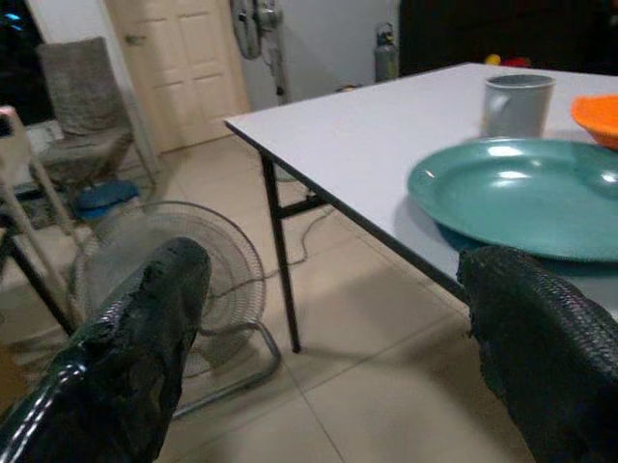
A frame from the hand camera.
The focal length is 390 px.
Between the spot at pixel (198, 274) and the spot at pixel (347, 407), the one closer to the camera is the spot at pixel (198, 274).
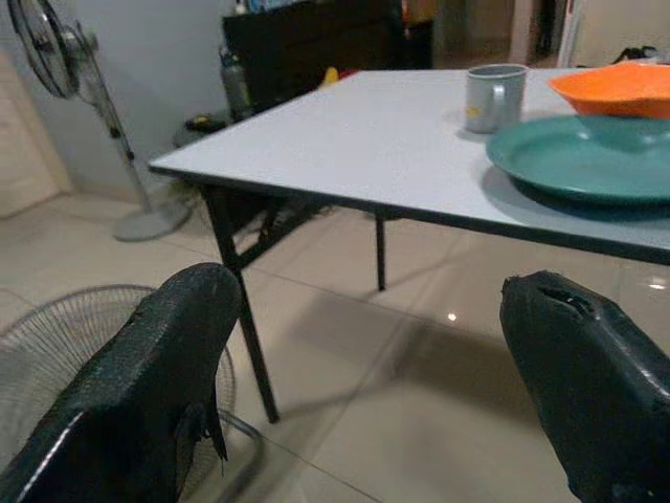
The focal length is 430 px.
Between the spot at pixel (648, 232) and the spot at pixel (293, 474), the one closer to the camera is the spot at pixel (648, 232).
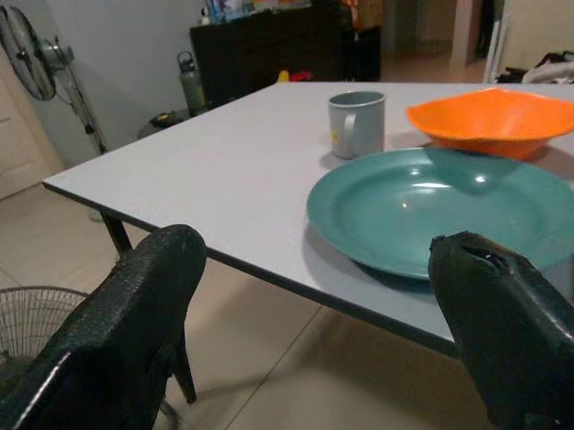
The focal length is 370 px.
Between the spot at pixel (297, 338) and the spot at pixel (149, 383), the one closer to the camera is the spot at pixel (149, 383).
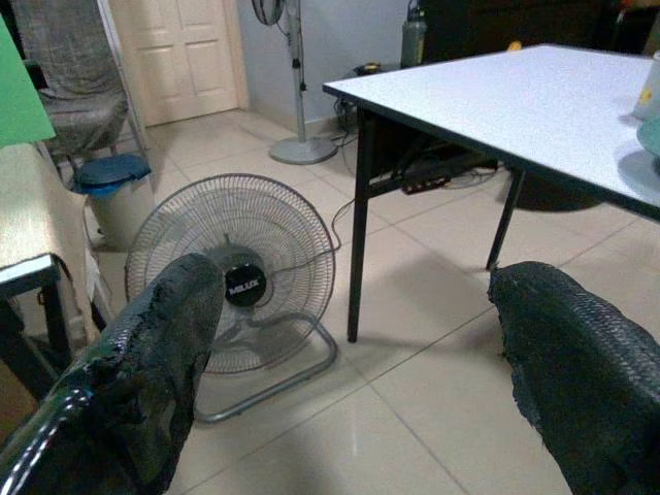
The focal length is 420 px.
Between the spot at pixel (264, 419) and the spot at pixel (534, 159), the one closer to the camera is the spot at pixel (534, 159).
